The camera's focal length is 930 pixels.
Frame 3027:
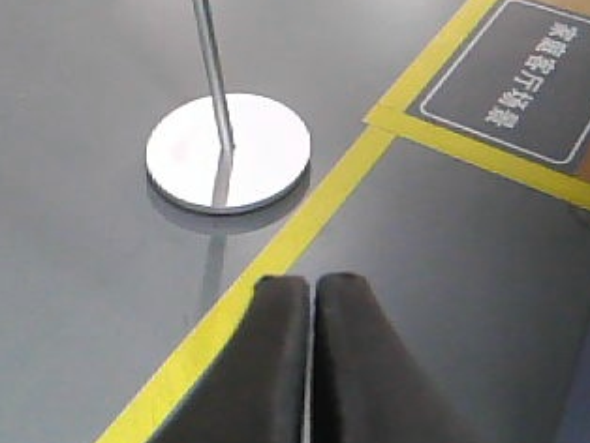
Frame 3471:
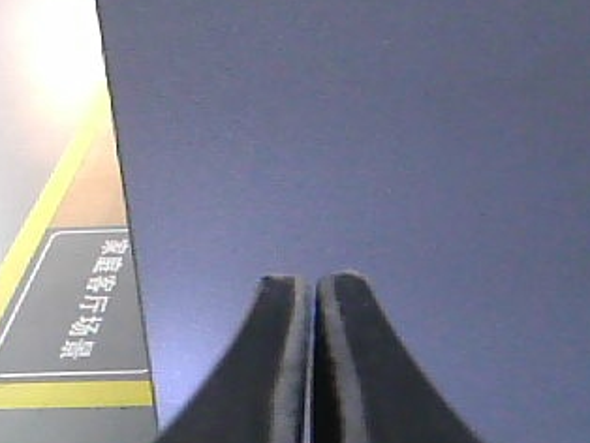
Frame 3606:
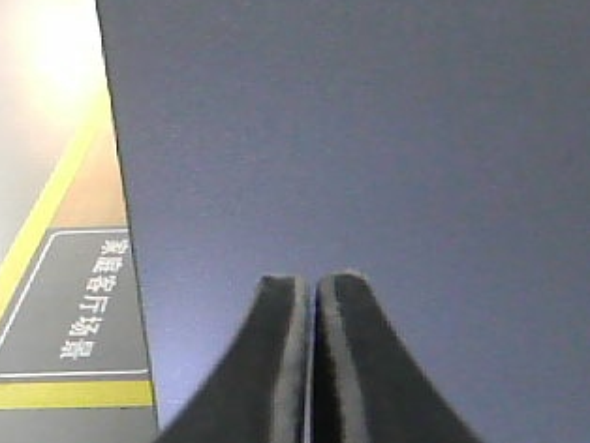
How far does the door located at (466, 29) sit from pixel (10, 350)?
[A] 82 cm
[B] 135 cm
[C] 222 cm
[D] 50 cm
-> [B]
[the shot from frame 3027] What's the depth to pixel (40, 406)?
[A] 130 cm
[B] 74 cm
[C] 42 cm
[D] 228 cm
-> [A]
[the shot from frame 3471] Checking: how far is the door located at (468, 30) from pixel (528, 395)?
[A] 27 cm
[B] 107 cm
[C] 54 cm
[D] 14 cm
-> [A]
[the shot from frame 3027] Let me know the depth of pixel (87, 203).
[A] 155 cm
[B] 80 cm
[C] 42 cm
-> [A]
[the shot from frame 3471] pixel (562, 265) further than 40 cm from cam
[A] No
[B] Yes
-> [B]
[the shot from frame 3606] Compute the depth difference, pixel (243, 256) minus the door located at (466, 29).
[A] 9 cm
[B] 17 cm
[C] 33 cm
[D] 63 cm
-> [A]
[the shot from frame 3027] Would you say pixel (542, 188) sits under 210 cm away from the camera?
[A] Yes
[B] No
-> [A]
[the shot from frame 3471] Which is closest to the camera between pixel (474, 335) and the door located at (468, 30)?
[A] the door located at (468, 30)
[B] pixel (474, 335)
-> [A]
